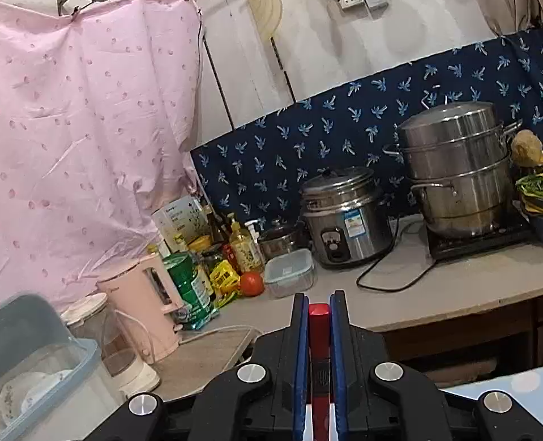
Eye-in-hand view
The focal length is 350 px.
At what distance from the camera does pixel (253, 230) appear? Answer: 133.5 cm
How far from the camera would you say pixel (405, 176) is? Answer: 115.6 cm
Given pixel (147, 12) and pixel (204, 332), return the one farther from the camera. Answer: pixel (147, 12)
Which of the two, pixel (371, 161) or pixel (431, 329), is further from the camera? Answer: pixel (371, 161)
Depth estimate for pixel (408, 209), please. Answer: 121.6 cm
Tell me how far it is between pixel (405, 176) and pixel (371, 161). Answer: 13.0 cm
